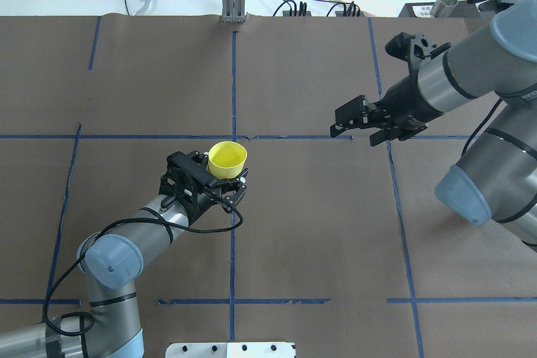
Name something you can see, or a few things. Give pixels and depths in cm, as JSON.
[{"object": "aluminium frame post", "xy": [233, 11], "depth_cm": 99.2}, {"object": "steel cylinder weight", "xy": [440, 8], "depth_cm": 107.7}]
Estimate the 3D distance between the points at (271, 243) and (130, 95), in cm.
54.4
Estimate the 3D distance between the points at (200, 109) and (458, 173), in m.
0.642
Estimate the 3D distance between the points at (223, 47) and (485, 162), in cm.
74.9
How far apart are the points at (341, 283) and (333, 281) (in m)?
0.018
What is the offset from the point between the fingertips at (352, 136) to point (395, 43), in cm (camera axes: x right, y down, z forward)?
2.4, -12.5, -12.4
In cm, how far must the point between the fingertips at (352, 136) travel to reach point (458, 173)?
21.6
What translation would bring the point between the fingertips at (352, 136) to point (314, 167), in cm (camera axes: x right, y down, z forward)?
-2.2, 5.0, 22.4
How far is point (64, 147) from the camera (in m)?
0.889
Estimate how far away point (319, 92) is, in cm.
94.5
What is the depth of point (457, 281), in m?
0.775
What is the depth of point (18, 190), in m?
0.836
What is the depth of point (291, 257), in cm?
79.0
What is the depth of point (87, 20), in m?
1.028
